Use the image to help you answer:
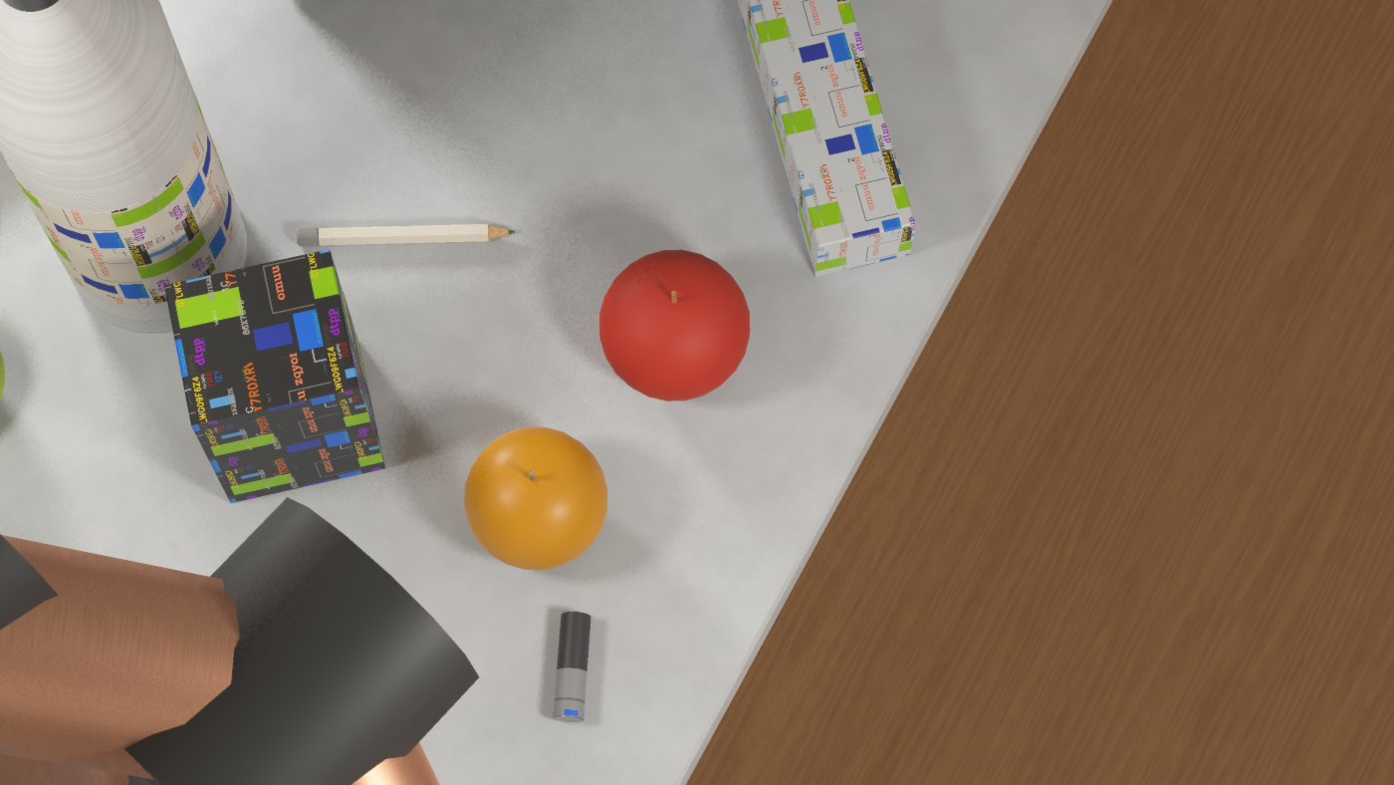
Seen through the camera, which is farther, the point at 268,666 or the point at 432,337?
the point at 432,337

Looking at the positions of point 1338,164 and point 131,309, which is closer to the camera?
point 131,309

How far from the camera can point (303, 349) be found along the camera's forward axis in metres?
1.337

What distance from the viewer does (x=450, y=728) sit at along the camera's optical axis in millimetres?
1404

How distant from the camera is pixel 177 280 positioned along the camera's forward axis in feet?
4.638

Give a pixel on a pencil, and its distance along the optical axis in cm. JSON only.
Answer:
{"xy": [399, 234], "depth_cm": 147.5}

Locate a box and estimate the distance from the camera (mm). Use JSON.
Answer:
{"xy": [274, 376], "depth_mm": 1333}

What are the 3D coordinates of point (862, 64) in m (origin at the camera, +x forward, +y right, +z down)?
(1.468, 0.081, -0.160)

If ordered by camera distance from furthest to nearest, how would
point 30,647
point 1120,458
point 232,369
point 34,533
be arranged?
point 1120,458 > point 34,533 > point 232,369 > point 30,647

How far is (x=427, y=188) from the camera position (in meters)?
1.492

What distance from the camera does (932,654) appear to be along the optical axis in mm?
2296

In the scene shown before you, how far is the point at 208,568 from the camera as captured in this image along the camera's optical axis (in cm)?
142.9

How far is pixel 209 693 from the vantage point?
1032 millimetres

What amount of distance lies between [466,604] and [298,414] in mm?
138

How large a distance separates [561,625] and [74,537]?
0.238 metres

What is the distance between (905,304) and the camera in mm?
1472

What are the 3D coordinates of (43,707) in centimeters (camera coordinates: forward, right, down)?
(101.1, -22.0, 10.6)

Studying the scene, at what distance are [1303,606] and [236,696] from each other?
4.662 feet

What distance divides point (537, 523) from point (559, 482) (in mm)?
21
